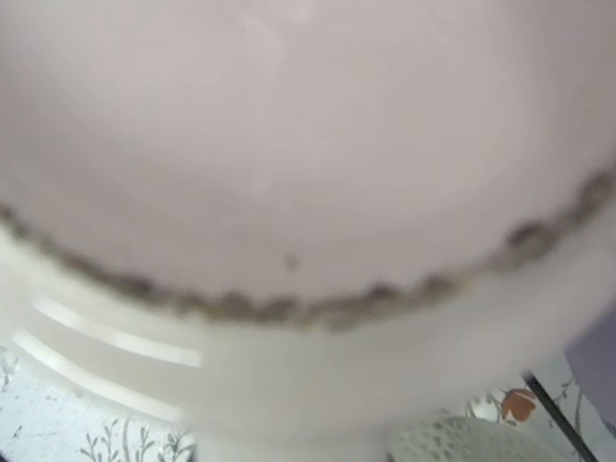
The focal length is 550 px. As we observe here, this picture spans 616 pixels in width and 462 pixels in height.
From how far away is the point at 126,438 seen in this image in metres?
0.19

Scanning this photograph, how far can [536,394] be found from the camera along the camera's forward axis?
0.651 feet

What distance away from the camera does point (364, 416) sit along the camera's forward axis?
0.05 meters

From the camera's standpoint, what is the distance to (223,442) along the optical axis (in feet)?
0.18
